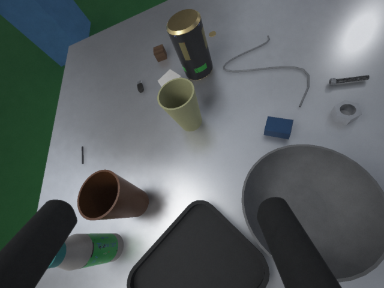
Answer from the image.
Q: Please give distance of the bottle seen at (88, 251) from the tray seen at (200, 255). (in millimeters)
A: Roughly 158 millimeters.
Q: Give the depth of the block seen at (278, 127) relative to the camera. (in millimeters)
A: Depth: 308 millimeters.
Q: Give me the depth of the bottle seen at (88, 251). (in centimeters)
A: Estimated at 25 centimeters.
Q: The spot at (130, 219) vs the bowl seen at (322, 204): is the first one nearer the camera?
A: no
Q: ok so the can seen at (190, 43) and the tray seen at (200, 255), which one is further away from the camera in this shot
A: That's the can.
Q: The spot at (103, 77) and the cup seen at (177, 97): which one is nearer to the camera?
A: The cup seen at (177, 97) sits closer.
